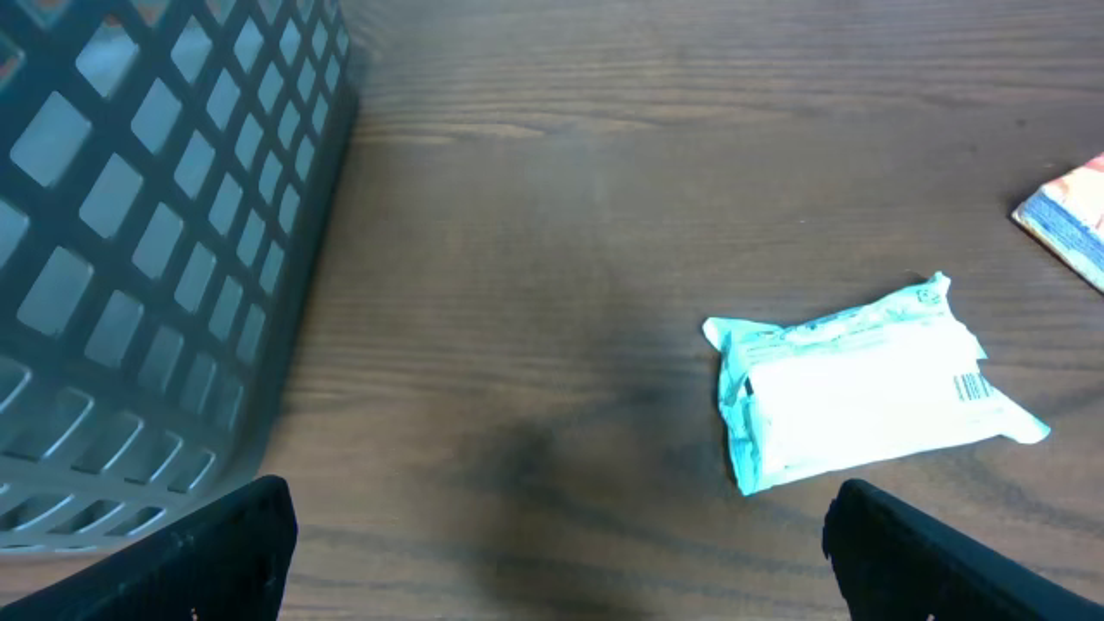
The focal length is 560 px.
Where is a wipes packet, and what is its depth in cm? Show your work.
Position in the image: (853, 388)
Opposite edges: (861, 307), (891, 458)
Apparent size = sqrt((891 - 861)^2 + (458 - 307)^2) = 154 px
Real size ≈ 6.7 cm
Depth = focal length * real size / apparent size = 560 * 6.7 / 154 = 24.4 cm
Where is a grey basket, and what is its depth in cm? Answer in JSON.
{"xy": [178, 100], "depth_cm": 19.9}
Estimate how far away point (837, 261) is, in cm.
29.6
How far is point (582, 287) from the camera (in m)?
0.31
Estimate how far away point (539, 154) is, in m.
0.36
